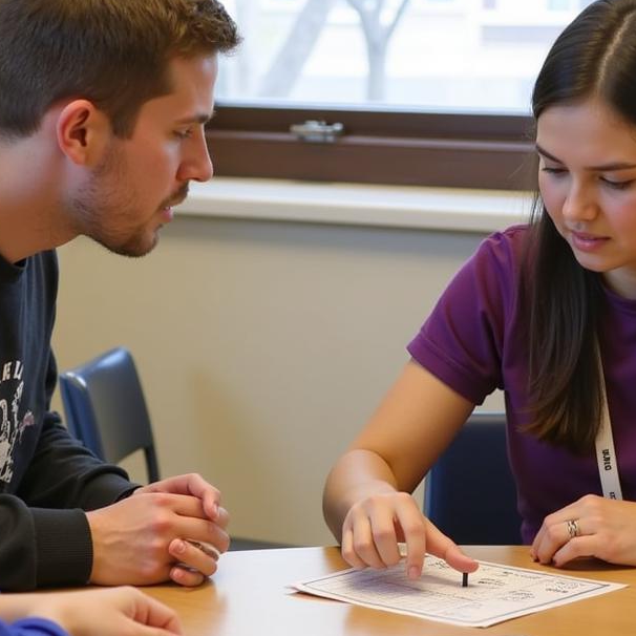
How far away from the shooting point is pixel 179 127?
1768 mm

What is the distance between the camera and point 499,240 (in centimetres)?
210

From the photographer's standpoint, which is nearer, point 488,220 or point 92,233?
point 92,233

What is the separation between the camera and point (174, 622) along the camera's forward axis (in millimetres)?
1338

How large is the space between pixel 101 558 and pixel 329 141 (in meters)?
1.93

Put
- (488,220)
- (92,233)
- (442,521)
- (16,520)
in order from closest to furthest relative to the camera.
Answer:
(16,520) → (92,233) → (442,521) → (488,220)

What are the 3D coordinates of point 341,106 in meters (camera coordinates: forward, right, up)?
(3.39, 0.05, 0.47)

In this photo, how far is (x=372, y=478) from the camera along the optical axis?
1.89 meters

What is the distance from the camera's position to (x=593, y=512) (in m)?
1.73

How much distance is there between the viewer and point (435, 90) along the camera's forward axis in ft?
10.9

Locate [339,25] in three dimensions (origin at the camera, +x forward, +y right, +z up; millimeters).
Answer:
(3385, 48, 654)

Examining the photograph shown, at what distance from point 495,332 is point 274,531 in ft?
4.25

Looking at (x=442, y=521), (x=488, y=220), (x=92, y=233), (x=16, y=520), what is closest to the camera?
(x=16, y=520)

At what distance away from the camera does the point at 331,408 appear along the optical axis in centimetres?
315

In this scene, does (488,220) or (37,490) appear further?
(488,220)

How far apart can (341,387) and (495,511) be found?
934mm

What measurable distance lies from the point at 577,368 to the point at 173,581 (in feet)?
2.19

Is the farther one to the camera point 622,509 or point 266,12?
point 266,12

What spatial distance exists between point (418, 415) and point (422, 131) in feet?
4.55

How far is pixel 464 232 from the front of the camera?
9.81ft

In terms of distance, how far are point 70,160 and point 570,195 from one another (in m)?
0.62

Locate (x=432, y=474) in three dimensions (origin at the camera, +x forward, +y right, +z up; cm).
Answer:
(222, 17, -23)

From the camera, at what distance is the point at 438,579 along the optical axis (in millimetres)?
1648
